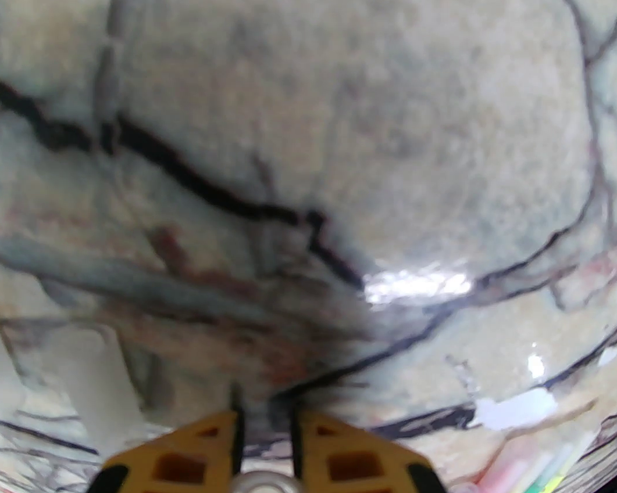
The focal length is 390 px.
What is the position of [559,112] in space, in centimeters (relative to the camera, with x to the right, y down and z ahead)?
(5.5, -2.8, 6.6)

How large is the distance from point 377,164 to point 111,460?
0.07m

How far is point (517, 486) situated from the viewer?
0.402 feet

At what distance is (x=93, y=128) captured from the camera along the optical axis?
5.6 centimetres

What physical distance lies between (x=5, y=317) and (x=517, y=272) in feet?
0.40

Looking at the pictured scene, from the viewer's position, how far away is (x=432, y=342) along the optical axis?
8.7cm

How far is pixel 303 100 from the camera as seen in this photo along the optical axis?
6.0 centimetres

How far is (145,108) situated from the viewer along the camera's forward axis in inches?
2.23

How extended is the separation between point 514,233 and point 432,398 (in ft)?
0.16

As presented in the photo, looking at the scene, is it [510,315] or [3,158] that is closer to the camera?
[3,158]

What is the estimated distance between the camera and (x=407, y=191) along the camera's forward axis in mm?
69

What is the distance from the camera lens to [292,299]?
7.6cm

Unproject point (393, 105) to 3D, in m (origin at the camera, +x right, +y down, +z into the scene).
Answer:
(0.015, -0.024, 0.062)

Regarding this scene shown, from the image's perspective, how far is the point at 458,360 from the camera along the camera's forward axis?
0.09 m

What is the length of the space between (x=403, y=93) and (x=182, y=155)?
0.04 meters

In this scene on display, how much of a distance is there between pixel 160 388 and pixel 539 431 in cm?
14.3

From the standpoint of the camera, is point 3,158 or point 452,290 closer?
point 3,158

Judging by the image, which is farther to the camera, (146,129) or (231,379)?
(231,379)

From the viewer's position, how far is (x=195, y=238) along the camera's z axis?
6.8cm

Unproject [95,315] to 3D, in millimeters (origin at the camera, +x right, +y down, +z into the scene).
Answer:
(-45, 15, 72)

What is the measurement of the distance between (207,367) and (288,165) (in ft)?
0.16
